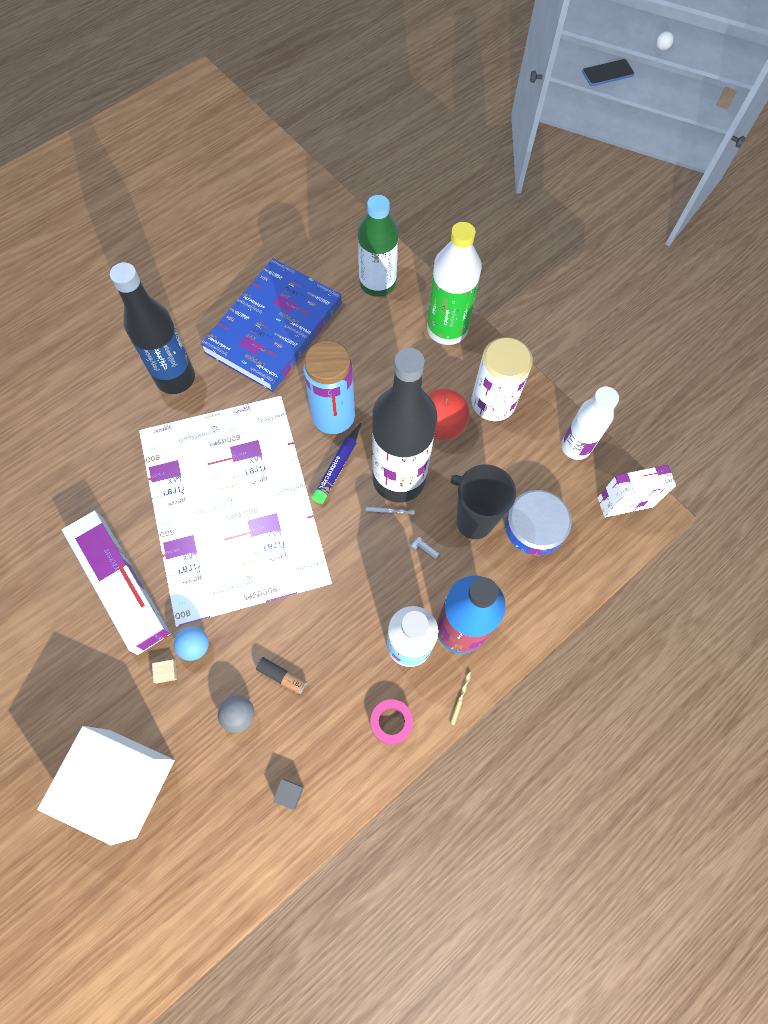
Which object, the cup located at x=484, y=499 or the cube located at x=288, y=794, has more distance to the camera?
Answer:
cup
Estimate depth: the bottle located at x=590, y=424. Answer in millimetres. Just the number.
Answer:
909
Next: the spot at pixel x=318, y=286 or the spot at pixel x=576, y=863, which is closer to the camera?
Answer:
spot at pixel x=318, y=286
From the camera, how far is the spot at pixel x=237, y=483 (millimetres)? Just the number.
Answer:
982
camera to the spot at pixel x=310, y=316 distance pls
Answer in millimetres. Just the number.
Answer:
1054
